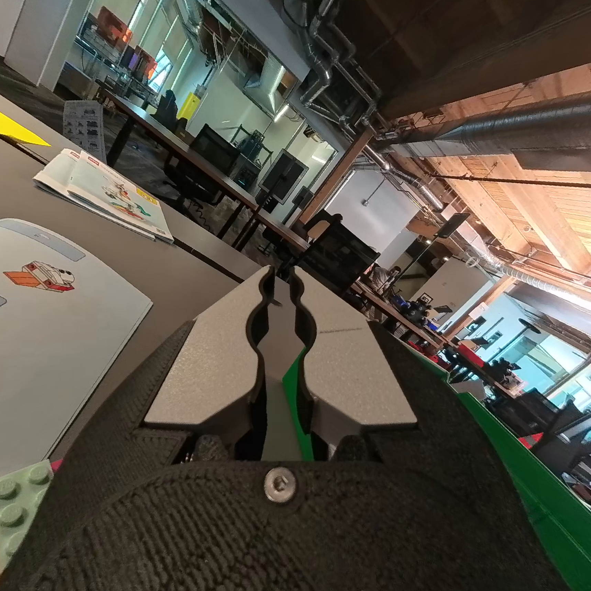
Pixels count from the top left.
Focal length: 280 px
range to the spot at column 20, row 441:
11 cm.
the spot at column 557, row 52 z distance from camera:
212 cm.
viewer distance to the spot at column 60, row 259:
19 cm.
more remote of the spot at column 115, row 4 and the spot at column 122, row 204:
The spot at column 115, row 4.
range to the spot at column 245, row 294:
11 cm.
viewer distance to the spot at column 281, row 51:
400 cm.
